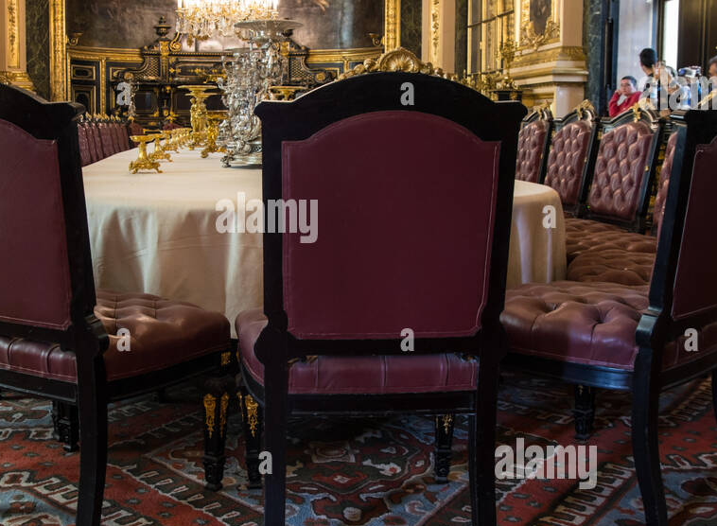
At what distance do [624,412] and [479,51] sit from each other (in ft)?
32.0

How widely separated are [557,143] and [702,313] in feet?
7.98

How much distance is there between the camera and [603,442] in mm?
2659

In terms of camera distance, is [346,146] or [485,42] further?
[485,42]

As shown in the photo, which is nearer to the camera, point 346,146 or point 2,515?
point 346,146

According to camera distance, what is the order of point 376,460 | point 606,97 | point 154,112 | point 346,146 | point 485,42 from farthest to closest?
point 154,112
point 485,42
point 606,97
point 376,460
point 346,146

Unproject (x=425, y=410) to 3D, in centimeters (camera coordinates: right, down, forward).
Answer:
(14, 31, 182)

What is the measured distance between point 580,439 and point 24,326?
169cm

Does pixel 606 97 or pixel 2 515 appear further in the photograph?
pixel 606 97

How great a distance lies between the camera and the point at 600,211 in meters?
4.06

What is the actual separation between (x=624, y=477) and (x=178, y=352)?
1.25 meters

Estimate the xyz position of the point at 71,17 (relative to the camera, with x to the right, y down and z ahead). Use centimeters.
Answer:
(-462, -396, 1323)

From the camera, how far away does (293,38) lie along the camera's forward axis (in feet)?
46.4

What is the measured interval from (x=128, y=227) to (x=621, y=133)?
2.42m

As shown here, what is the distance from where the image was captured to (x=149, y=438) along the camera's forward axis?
8.28ft

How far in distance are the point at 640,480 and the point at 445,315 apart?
65 centimetres

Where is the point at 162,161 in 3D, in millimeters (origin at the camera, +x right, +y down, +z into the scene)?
(-864, -448, 3661)

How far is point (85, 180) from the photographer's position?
295 cm

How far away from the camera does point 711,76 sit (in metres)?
6.33

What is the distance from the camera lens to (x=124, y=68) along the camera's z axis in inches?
537

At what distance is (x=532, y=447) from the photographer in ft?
8.52

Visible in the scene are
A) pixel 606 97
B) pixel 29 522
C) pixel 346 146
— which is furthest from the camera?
pixel 606 97

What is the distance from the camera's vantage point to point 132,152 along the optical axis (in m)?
4.87
